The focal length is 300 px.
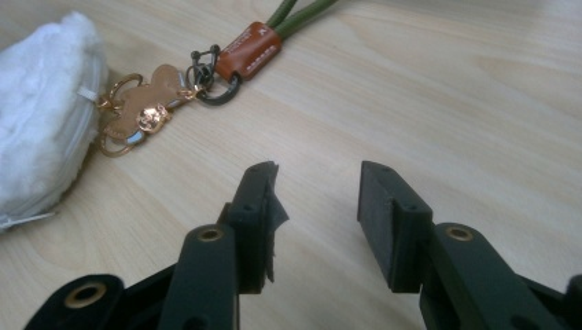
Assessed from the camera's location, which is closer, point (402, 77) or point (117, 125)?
point (402, 77)

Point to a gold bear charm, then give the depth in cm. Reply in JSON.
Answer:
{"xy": [147, 110], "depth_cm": 17.8}

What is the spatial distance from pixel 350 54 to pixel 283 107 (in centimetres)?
4.7

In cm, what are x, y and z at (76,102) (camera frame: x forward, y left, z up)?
(16.1, 11.7, 3.4)

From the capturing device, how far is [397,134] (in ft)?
0.445

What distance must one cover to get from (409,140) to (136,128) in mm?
151

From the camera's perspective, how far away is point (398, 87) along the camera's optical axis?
146 millimetres

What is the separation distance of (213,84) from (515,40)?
0.158 metres

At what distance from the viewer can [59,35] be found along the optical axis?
17.3 centimetres

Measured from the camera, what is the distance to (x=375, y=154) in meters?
0.134

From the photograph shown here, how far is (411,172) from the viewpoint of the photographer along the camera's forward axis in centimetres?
12.7

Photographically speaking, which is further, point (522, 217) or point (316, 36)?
point (316, 36)

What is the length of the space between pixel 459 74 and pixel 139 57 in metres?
0.204

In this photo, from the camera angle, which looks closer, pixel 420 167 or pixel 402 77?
pixel 420 167

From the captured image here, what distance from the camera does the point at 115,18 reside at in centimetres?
24.3

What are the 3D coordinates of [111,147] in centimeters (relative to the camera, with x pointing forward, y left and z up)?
(18.1, 10.9, 1.0)

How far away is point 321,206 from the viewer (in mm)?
131

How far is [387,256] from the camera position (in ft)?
0.254
